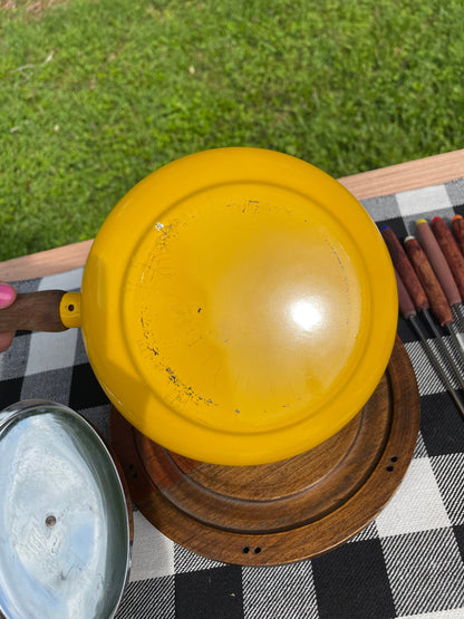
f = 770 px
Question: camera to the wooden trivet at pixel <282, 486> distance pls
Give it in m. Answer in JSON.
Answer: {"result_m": 0.662}

